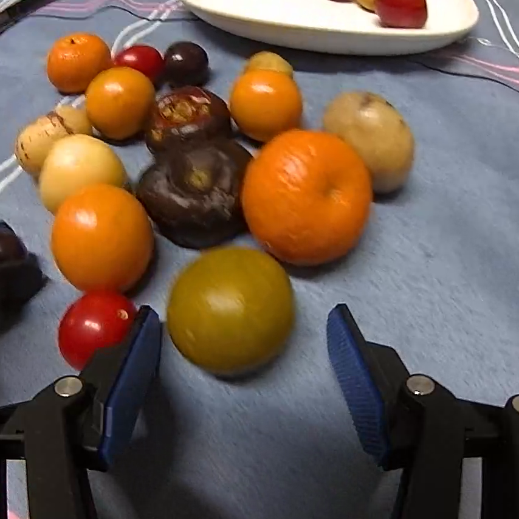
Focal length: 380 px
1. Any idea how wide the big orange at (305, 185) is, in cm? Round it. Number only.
4
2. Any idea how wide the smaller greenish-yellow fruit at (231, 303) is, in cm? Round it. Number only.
4
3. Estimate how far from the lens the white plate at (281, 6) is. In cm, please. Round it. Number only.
27
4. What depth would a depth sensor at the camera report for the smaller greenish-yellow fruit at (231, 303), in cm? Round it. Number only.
10
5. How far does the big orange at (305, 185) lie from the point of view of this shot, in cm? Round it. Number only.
11
